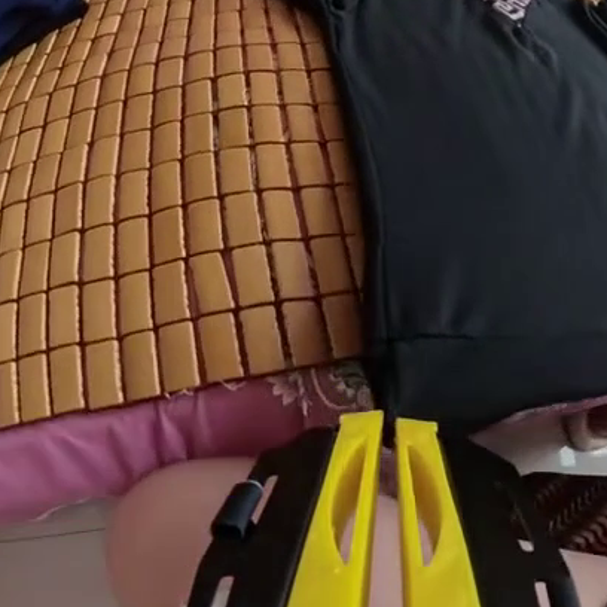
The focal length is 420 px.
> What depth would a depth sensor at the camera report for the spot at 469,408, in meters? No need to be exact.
Somewhere near 0.25 meters.
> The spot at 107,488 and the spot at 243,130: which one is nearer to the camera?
The spot at 107,488 is the nearer one.
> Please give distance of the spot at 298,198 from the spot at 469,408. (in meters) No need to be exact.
Roughly 0.18 meters in a straight line.
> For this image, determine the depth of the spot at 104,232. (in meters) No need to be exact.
It's 0.29 meters away.
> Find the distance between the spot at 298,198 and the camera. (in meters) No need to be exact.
Roughly 0.29 meters.
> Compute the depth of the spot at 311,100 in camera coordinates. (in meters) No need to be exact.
Roughly 0.33 meters from the viewpoint.
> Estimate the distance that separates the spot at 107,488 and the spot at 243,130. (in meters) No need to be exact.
Close to 0.27 meters.
